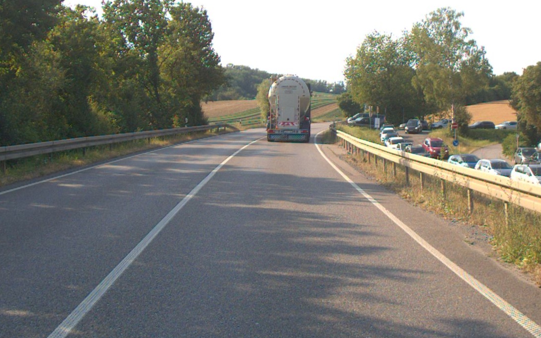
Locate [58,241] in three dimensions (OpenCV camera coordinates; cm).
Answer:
(-273, 88, 1037)

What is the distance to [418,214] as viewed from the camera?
13612 millimetres

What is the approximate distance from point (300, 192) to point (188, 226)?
621 cm

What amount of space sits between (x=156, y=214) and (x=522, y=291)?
6.96m

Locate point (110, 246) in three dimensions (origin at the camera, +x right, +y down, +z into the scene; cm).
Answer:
(-195, 90, 977)

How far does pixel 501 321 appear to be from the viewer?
252 inches

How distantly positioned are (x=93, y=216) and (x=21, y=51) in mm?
14773

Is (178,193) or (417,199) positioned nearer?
(417,199)

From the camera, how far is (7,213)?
13111 millimetres

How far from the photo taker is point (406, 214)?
534 inches

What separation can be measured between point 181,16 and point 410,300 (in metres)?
63.3

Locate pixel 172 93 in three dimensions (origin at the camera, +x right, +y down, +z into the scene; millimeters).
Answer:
(-8035, -5887, 65127)

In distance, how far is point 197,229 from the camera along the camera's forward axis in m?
11.4

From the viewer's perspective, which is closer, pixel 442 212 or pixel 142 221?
pixel 142 221

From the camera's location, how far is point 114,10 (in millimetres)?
55161

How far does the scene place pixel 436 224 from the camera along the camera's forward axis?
12.3m

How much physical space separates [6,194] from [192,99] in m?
52.5

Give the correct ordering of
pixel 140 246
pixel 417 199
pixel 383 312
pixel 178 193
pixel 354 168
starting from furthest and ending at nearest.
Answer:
pixel 354 168
pixel 178 193
pixel 417 199
pixel 140 246
pixel 383 312

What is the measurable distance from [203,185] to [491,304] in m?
12.4

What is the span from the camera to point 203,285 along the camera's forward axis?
761 centimetres

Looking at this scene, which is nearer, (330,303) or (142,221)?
(330,303)

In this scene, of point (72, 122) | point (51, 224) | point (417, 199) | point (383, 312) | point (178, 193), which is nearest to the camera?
point (383, 312)

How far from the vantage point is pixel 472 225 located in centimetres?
1189
